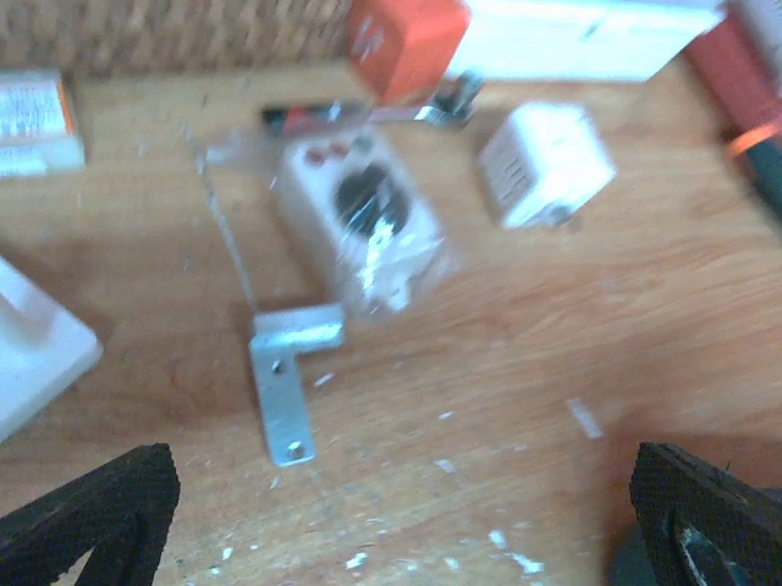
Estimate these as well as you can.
In the end effector frame, the vertical misalignment between the approach axis and the white charger @ <544, 164> is 2.2 centimeters up.
To reach the white charger @ <544, 164>, the hand has to go right.
Projected onto the approach axis, the distance from the fingertips to the white charger @ <544, 164> comes to 21.6 centimeters.
